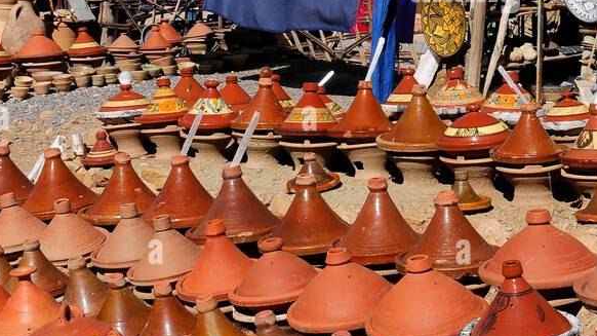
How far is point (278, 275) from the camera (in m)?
4.37
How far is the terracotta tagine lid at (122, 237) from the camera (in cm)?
519.5
